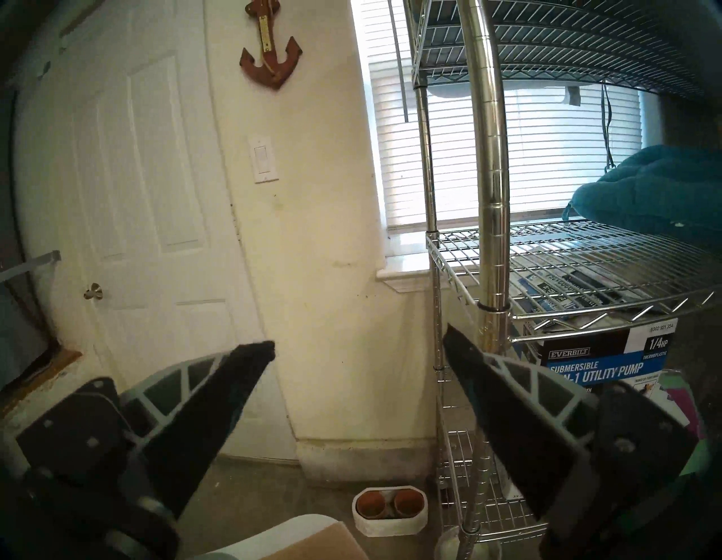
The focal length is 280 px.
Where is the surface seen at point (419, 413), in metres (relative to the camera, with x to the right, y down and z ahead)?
(0.207, 0.464, 0.879)

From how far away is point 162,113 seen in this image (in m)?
0.732

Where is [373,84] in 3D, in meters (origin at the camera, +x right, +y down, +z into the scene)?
(0.042, -0.491, 0.666)

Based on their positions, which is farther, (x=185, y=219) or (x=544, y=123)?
(x=185, y=219)

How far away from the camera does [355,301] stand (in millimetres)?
790

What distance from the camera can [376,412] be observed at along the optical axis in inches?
35.32

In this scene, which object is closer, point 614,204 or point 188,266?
point 614,204

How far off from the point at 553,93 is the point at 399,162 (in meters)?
0.466

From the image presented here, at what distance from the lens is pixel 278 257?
78.5 centimetres

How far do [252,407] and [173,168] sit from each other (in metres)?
0.895

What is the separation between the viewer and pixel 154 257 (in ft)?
2.893

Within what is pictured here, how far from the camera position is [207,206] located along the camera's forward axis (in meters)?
0.801

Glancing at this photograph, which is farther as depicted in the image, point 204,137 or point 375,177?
point 204,137

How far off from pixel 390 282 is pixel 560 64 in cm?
63.2

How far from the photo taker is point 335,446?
0.933 meters

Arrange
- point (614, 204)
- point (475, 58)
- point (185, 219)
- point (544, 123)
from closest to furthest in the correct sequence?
point (475, 58)
point (614, 204)
point (544, 123)
point (185, 219)

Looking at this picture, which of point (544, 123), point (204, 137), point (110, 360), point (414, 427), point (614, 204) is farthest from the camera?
point (110, 360)

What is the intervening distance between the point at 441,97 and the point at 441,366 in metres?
0.712

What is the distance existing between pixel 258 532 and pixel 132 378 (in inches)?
33.28

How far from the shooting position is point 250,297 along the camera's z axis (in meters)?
0.867

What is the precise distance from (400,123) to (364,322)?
1.816ft

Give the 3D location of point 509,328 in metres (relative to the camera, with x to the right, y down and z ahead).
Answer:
(0.135, 0.048, 0.232)

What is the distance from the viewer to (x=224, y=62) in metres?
0.638
